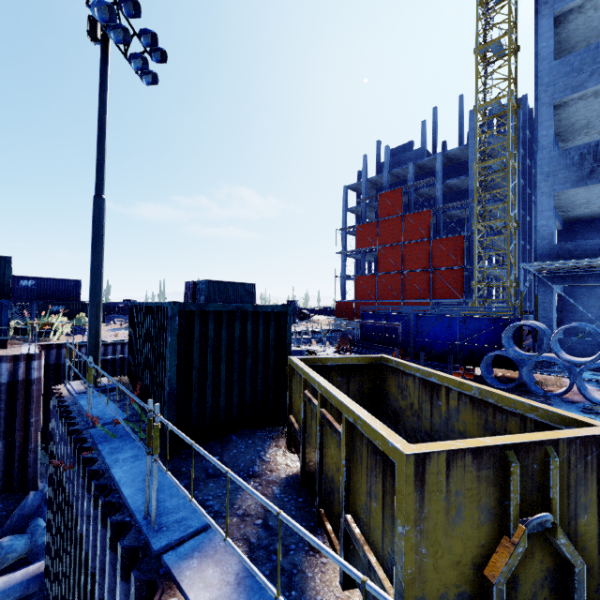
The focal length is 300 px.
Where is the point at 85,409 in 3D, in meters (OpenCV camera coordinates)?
(-5.02, 2.56, 7.04)

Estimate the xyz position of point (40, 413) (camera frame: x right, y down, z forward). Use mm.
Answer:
(-13103, 5758, 15164)

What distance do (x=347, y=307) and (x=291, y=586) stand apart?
46191 mm

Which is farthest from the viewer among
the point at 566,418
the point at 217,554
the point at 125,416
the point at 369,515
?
the point at 125,416

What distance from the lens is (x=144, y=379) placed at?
6.92 meters

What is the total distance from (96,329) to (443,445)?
9889 millimetres

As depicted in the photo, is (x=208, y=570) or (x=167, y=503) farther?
(x=167, y=503)

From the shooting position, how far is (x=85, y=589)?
15.0 ft

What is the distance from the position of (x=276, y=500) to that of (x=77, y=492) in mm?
3936

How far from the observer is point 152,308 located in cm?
652

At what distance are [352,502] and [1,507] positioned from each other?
19497 millimetres

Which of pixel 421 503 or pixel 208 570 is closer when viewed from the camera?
pixel 421 503

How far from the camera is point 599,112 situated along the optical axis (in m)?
14.4

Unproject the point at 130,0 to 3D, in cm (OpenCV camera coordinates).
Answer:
(-479, -847, 848)

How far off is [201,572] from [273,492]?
4.59ft

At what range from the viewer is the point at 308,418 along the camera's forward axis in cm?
416

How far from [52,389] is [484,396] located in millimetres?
11084

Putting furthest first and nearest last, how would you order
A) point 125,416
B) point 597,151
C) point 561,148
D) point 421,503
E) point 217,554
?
point 561,148 → point 597,151 → point 125,416 → point 217,554 → point 421,503

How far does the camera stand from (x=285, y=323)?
6.37 meters

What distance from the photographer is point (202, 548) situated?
123 inches

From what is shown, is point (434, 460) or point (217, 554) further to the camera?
point (217, 554)

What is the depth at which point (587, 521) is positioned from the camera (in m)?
2.12

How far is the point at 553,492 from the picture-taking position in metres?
2.00
